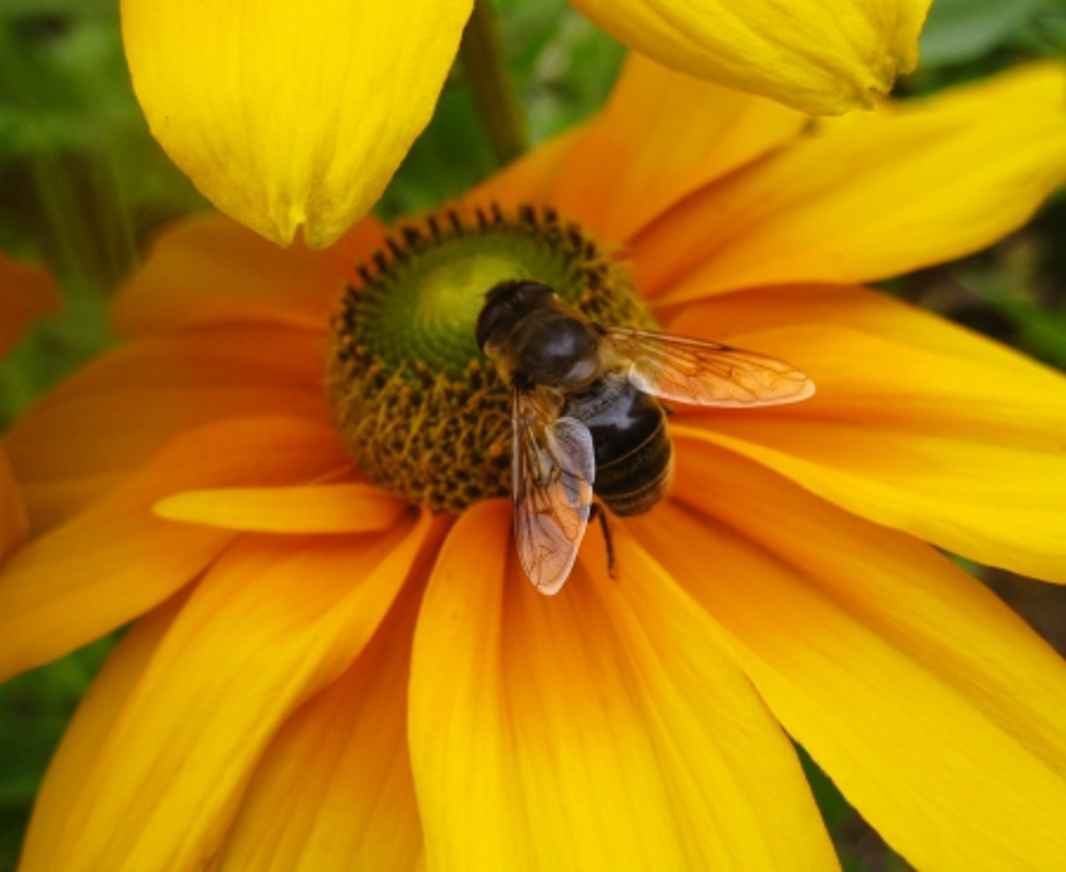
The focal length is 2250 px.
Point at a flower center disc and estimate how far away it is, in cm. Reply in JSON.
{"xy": [437, 351], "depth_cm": 12.6}
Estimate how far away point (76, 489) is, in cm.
13.0
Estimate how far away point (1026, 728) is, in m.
0.110
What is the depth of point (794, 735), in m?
0.105
